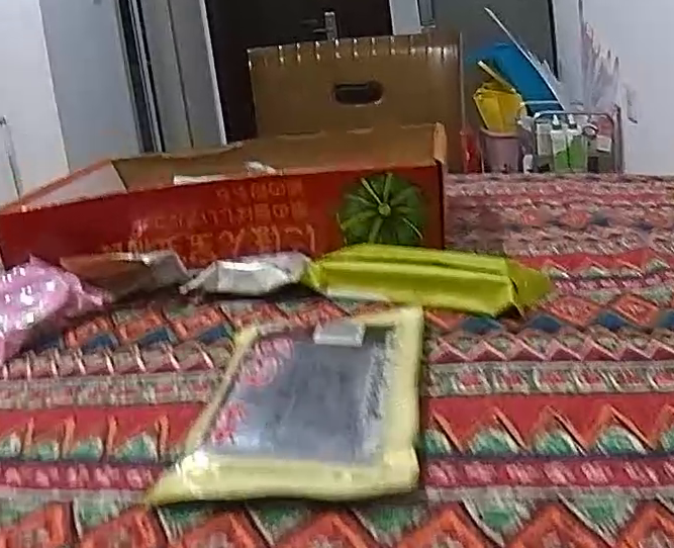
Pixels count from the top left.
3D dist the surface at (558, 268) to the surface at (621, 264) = 4.6 cm
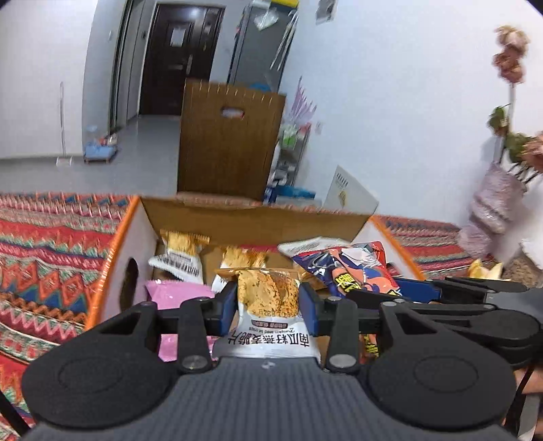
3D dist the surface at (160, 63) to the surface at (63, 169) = 261.9 cm
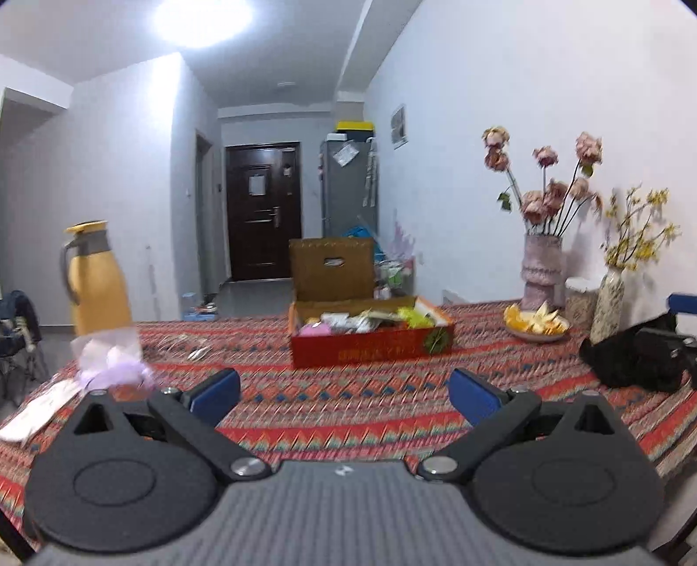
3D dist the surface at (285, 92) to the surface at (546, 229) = 413.7 cm
